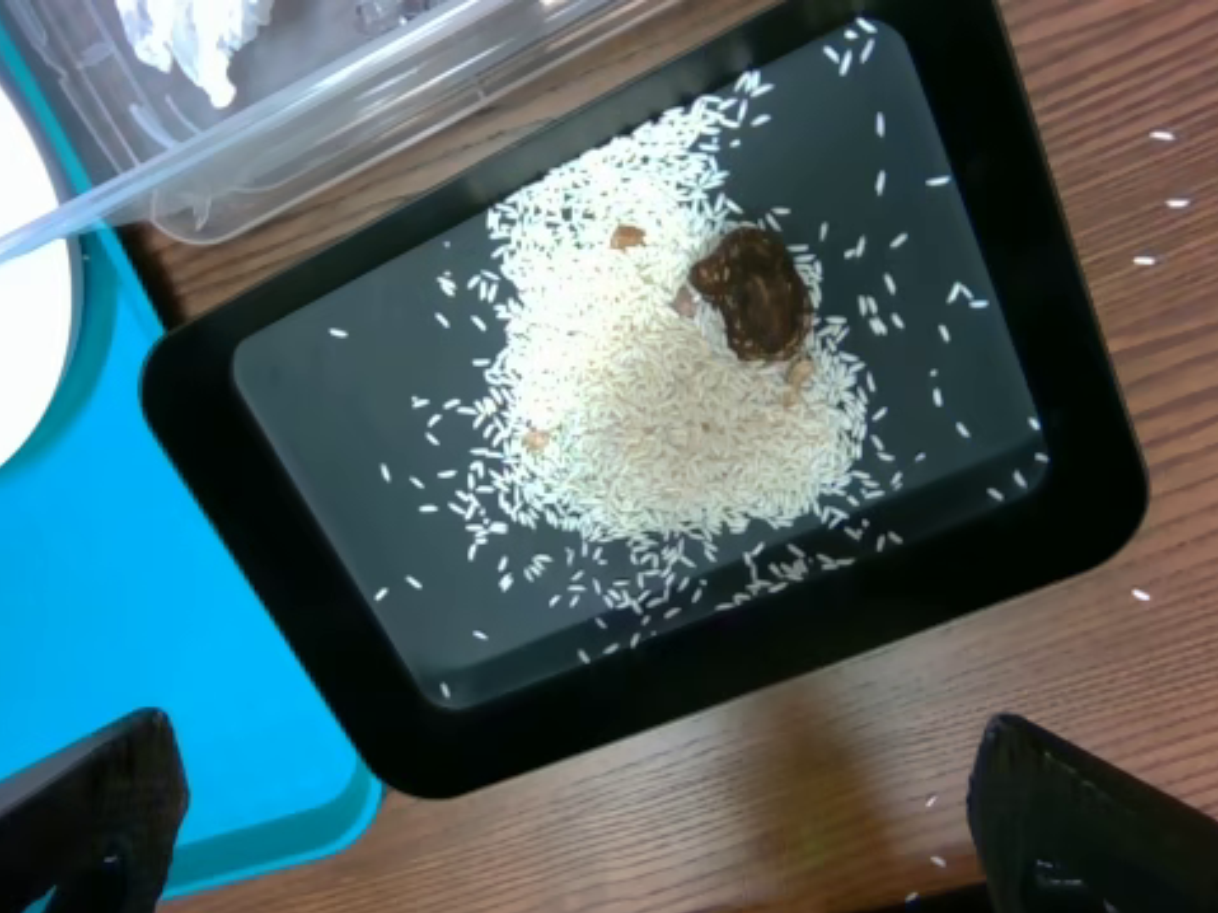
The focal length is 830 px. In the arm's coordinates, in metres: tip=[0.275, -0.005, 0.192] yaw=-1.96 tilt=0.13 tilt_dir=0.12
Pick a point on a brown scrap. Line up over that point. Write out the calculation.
Brown scrap: at (748, 291)
Where the gripper would land: (613, 378)
Error right in the image: about 0.041 m
Error up in the image: about 0.031 m
Image right, in the arm's axes = (cos(yaw), sin(yaw)) = (cos(-1.96), sin(-1.96)) = (-0.379, -0.925)
Image up, in the arm's axes = (-sin(yaw), cos(yaw)) = (0.925, -0.379)
Move = error right * image right + error up * image up = 0.041 * (-0.379, -0.925) + 0.031 * (0.925, -0.379) = (0.013, -0.050) m
Goal = tip + move = (0.275, -0.005) + (0.013, -0.050) = (0.288, -0.055) m
Distance to move = sqrt(0.013^2 + (-0.050)^2) = 0.052 m
Lined up before the move (within 0.02 m)? 0.052 >= 0.02, so no
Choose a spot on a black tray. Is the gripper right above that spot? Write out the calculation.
Black tray: at (316, 586)
Where the gripper would land: (613, 378)
Error right in the image: about -0.108 m
Error up in the image: about -0.080 m
Image right, in the arm's axes = (cos(yaw), sin(yaw)) = (cos(-1.96), sin(-1.96)) = (-0.379, -0.925)
Image up, in the arm's axes = (-sin(yaw), cos(yaw)) = (0.925, -0.379)
Move = error right * image right + error up * image up = -0.108 * (-0.379, -0.925) + (-0.080) * (0.925, -0.379) = (-0.033, 0.130) m
Goal = tip + move = (0.275, -0.005) + (-0.033, 0.130) = (0.242, 0.125) m
Distance to move = sqrt((-0.033)^2 + 0.130^2) = 0.134 m
Lined up (within 0.02 m)? 0.134 >= 0.02, so no
